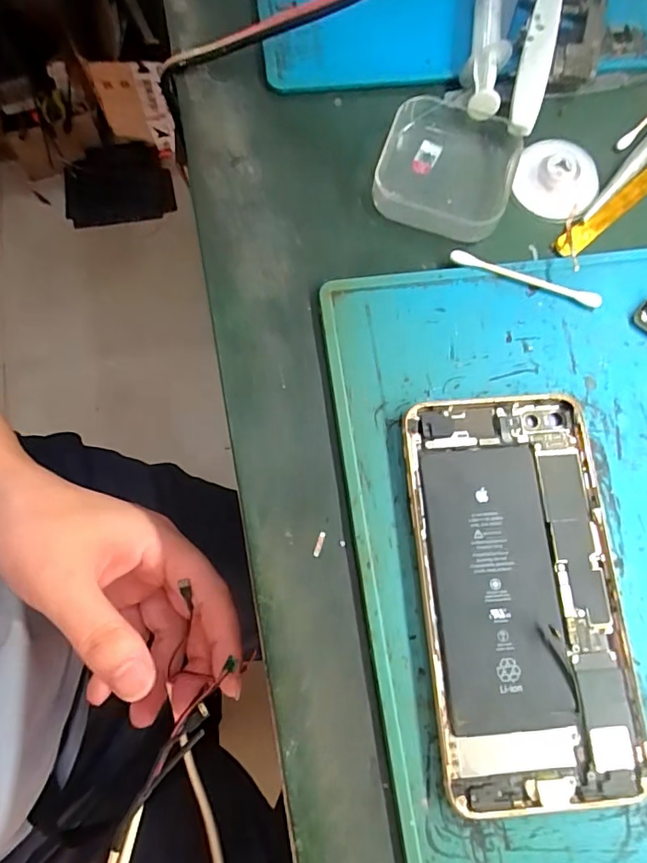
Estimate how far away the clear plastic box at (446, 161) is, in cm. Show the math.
Endpoints: (381, 150), (511, 191)
True span ≈ 6.5 cm
Span in the image = √((511 - 381)² + (191 - 150)²) = 136 px
Focal length ≈ 510 px
Distance = focal length × true span / span in the image = 510 × 6.5 / 136 = 24.4 cm
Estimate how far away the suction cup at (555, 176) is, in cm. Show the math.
Endpoints: (512, 182), (599, 182)
True span ≈ 4.2 cm
Span in the image = 599 - 512 = 87 px
Distance = focal length × true span / span in the image = 510 × 4.2 / 87 = 24.6 cm
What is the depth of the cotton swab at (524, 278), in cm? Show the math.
Endpoints: (449, 256), (601, 304)
True span ≈ 7.4 cm
Span in the image = √((601 - 449)² + (304 - 256)²) = 159 px
Distance = focal length × true span / span in the image = 510 × 7.4 / 159 = 23.7 cm
